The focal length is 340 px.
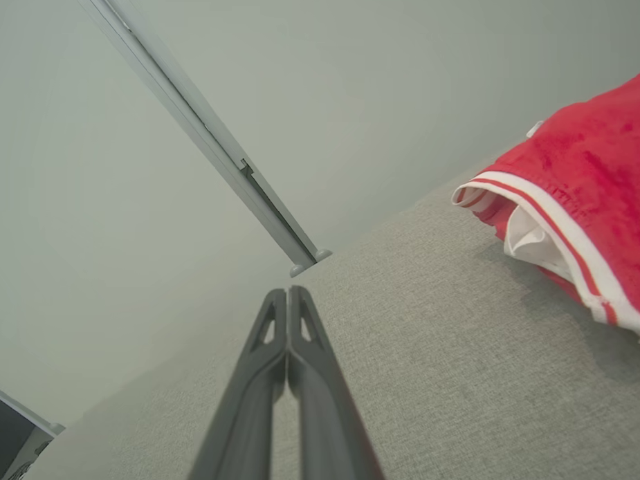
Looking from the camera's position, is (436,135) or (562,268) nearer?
(562,268)

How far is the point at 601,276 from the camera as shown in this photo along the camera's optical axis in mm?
165

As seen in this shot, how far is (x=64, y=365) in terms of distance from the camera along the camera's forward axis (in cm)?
84.3

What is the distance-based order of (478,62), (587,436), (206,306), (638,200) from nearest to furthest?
1. (587,436)
2. (638,200)
3. (478,62)
4. (206,306)

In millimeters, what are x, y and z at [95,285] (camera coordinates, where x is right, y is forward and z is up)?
(-549, 766, -111)

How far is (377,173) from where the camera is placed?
0.713 meters

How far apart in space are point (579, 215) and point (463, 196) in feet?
0.249

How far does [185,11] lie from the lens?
0.596 meters

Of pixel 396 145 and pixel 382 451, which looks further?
pixel 396 145

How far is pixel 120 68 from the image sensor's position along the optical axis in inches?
24.45

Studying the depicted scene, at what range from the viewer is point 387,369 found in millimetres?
233

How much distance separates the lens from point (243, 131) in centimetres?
67.2

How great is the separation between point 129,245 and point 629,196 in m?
0.814

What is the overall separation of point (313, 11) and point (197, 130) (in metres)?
0.295

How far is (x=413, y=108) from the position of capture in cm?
67.3

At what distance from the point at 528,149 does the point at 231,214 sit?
59.7cm

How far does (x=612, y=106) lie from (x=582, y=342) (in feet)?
0.461

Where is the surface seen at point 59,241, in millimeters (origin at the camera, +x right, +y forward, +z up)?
(-604, 723, -2)

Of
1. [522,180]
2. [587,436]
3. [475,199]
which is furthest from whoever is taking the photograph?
[475,199]

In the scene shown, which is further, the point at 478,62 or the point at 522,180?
the point at 478,62

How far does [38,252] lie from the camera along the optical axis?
72.7 cm

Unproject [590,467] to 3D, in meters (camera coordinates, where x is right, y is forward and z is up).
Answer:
(0.110, 0.139, -0.093)

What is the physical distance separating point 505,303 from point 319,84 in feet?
1.796
